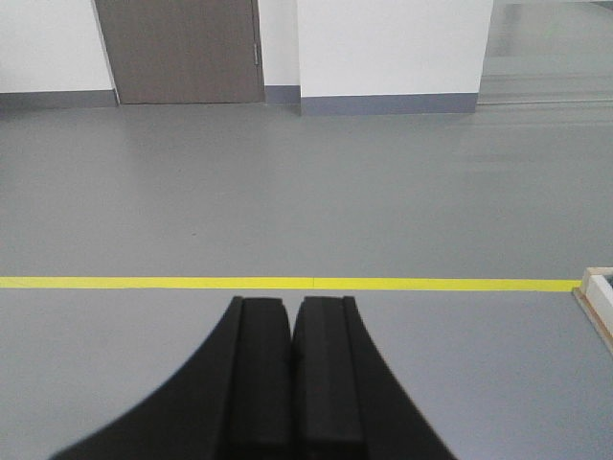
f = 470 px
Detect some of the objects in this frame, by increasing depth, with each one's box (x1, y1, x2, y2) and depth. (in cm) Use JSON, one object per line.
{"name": "white wooden box", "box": [574, 267, 613, 354], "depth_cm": 128.6}
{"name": "brown door", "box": [96, 0, 263, 104], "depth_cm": 281.3}

